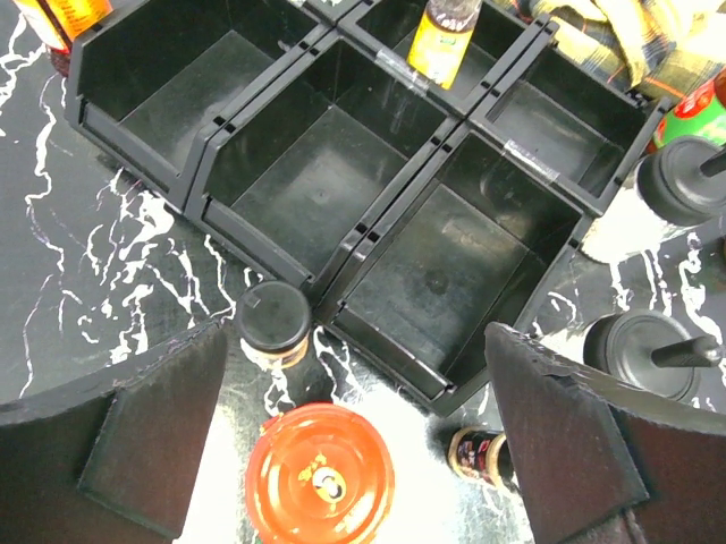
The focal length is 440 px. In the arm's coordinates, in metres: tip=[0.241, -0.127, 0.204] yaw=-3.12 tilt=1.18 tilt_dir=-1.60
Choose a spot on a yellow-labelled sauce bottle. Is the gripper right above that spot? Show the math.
Yellow-labelled sauce bottle: pixel (447, 25)
Going straight down, the gripper lands at: (324, 380)
Error right in the image ~ 0.067 m
Error up in the image ~ 0.232 m
Image right, in the arm's axes = (cos(yaw), sin(yaw)) = (cos(-3.12), sin(-3.12)) = (-1.000, -0.022)
Image up, in the arm's axes = (-sin(yaw), cos(yaw)) = (0.022, -1.000)
Move = error right * image right + error up * image up = 0.067 * (-1.000, -0.022) + 0.232 * (0.022, -1.000) = (-0.062, -0.233) m
New position = tip + move = (0.241, -0.127) + (-0.062, -0.233) = (0.179, -0.360) m
Distance to move = sqrt((-0.062)**2 + (-0.233)**2) = 0.241 m
Lined up (within 0.02 m)? 0.241 >= 0.02, so no
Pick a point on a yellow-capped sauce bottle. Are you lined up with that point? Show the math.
Yellow-capped sauce bottle: pixel (57, 22)
Going straight down, the gripper lands at: (324, 380)
Error right in the image ~ -0.203 m
Error up in the image ~ 0.235 m
Image right, in the arm's axes = (cos(yaw), sin(yaw)) = (cos(-3.12), sin(-3.12)) = (-1.000, -0.022)
Image up, in the arm's axes = (-sin(yaw), cos(yaw)) = (0.022, -1.000)
Move = error right * image right + error up * image up = -0.203 * (-1.000, -0.022) + 0.235 * (0.022, -1.000) = (0.208, -0.231) m
New position = tip + move = (0.241, -0.127) + (0.208, -0.231) = (0.449, -0.358) m
Distance to move = sqrt(0.208**2 + (-0.231)**2) = 0.311 m
Lined up (within 0.02 m)? 0.311 >= 0.02, so no
